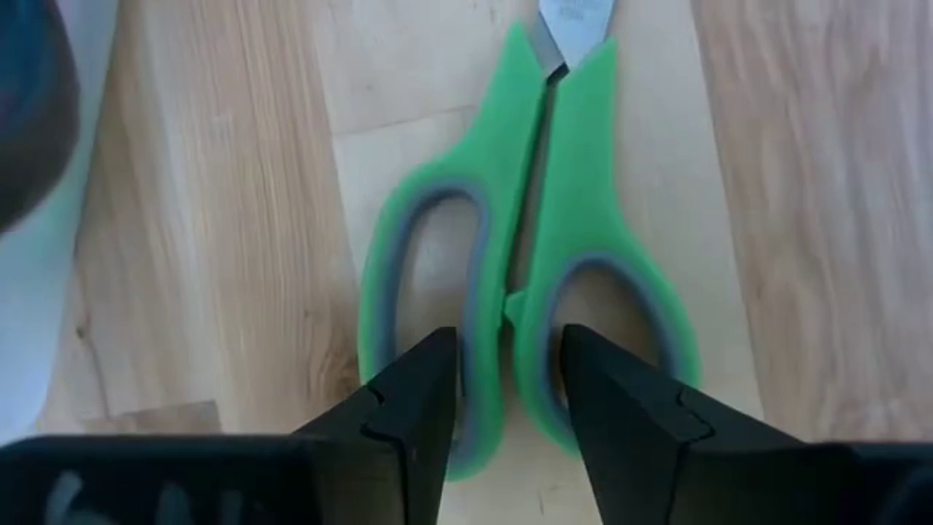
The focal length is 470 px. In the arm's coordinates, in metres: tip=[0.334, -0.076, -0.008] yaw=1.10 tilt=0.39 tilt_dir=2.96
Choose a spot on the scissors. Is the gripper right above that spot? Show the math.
Scissors: at (570, 204)
Where the gripper would land: (513, 349)
Error right in the image ≈ 0.013 m
Error up in the image ≈ 0.032 m
Image right, in the arm's axes = (cos(yaw), sin(yaw)) = (cos(1.10), sin(1.10)) = (0.454, 0.891)
Image up, in the arm's axes = (-sin(yaw), cos(yaw)) = (-0.891, 0.454)
Move = error right × image right + error up × image up = 0.013 × (0.454, 0.891) + 0.032 × (-0.891, 0.454) = (-0.023, 0.026) m
Goal = tip + move = (0.334, -0.076) + (-0.023, 0.026) = (0.311, -0.050) m
Length of the move = √((-0.023)² + 0.026²) = 0.035 m
Lined up (within 0.02 m)? 0.035 ≥ 0.02, so no
